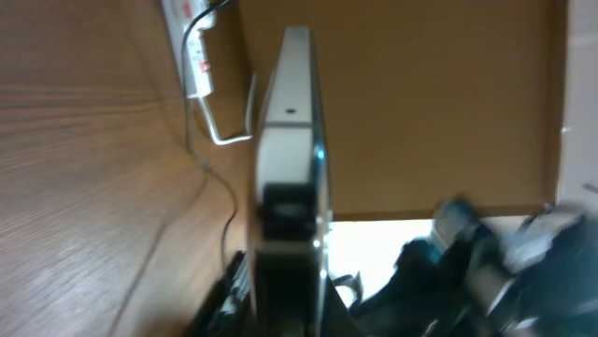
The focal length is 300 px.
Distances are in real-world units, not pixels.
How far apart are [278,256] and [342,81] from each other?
2.643 feet

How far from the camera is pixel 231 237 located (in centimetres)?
61.8

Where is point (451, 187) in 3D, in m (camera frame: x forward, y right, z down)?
(0.854, 0.429, 0.052)

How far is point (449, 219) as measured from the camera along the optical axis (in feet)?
0.78

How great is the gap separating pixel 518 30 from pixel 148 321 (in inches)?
36.25

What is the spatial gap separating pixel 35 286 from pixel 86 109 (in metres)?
0.16

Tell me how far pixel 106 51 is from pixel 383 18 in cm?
63.7

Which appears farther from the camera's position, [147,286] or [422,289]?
[147,286]

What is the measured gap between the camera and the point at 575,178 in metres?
1.94

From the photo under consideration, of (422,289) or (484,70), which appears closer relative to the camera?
(422,289)

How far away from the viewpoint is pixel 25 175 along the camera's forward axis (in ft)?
0.77

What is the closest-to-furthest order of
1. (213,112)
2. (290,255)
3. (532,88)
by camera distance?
(290,255)
(213,112)
(532,88)

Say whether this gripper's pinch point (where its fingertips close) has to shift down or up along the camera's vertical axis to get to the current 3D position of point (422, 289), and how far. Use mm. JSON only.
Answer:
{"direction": "down", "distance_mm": 62}

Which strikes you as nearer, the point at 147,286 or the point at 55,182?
the point at 55,182

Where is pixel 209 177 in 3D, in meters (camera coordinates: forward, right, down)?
(0.545, -0.162, 0.014)

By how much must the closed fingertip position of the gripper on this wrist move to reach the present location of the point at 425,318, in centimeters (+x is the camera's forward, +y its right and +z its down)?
(13.0, 9.5, 7.8)

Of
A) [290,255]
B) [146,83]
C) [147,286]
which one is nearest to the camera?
[290,255]

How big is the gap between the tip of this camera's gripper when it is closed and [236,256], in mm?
578

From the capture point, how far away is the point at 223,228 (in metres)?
0.59

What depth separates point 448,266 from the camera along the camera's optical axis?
250 mm

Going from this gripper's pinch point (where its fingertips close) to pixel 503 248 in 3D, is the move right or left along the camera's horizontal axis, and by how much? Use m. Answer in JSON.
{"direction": "right", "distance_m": 0.141}

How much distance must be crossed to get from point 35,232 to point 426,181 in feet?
2.77

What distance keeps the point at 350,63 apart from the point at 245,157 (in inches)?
14.49

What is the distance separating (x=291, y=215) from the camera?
54 millimetres

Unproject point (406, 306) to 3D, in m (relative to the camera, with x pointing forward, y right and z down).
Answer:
(0.233, 0.083, 0.106)

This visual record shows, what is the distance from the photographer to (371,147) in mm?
857

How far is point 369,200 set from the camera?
0.92 metres
